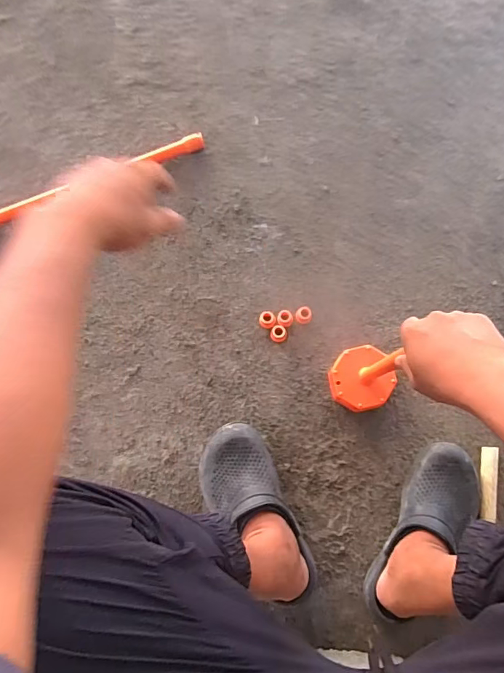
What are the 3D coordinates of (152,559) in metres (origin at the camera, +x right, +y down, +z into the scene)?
(-0.071, 0.163, 0.322)

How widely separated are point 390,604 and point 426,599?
0.283 ft

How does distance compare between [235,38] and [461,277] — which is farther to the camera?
[235,38]

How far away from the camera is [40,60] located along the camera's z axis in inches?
35.69

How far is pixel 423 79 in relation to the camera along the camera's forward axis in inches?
33.94

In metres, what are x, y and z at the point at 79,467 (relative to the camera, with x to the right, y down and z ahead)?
(-0.280, 0.220, 0.762)

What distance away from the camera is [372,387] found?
0.701m

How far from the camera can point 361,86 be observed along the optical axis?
855 mm

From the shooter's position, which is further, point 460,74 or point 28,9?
point 28,9

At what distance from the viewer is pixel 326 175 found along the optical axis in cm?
82.6

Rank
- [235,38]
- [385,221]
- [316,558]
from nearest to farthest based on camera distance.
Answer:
[316,558] → [385,221] → [235,38]

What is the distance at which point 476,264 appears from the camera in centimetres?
76.8

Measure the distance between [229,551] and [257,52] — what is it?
833mm

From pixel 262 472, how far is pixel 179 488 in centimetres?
15.3

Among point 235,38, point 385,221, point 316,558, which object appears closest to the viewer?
point 316,558

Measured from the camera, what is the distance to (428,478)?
2.153ft

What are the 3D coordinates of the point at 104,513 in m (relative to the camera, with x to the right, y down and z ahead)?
(-0.108, 0.132, 0.336)

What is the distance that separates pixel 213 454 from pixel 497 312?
20.77 inches

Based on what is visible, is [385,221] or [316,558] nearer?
[316,558]

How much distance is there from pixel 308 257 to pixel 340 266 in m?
0.057

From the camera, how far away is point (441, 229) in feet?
2.587

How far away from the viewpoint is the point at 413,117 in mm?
832

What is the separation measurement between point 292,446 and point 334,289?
27.6 cm
